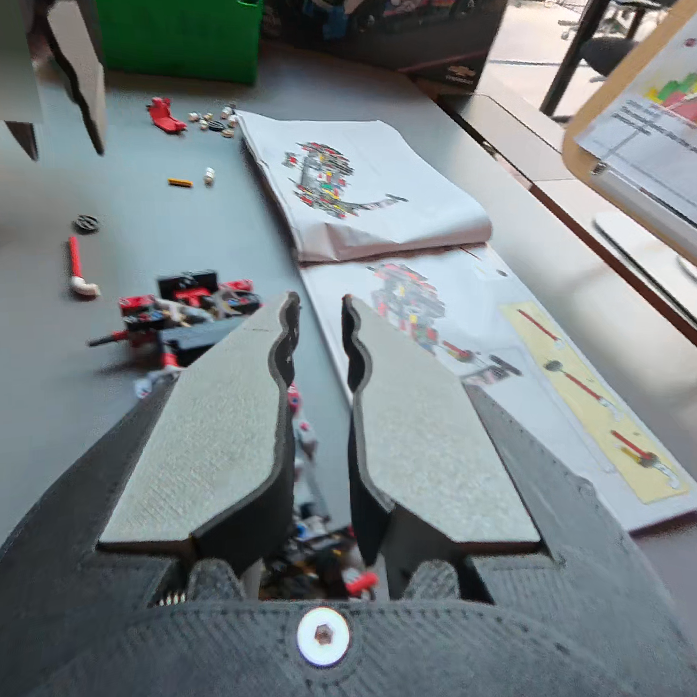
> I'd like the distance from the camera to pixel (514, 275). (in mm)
Approx. 395mm
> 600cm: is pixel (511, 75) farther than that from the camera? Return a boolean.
False
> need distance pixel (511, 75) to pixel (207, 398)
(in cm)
Approx. 373.7cm
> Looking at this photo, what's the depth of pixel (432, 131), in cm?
Approx. 58.2cm
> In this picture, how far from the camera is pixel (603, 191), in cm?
Approx. 40.5cm
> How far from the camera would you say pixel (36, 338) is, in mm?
Approx. 269mm
